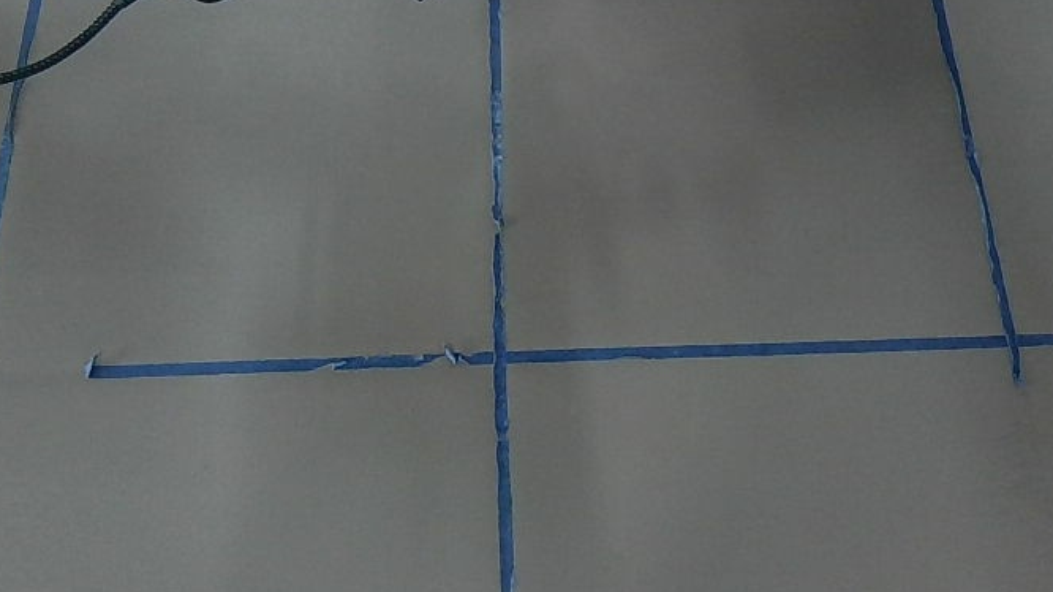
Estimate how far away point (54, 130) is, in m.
0.893
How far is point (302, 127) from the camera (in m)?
0.910
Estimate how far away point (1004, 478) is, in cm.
81.5
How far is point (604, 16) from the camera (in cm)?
96.8
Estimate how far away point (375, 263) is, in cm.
86.0
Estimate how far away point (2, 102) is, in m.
0.905
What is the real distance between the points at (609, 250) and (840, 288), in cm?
18.7
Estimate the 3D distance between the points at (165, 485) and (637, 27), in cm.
53.4
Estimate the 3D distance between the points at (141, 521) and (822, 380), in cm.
51.1
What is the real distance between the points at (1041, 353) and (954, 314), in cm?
7.1
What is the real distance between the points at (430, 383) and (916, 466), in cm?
36.8
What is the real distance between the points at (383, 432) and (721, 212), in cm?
32.0
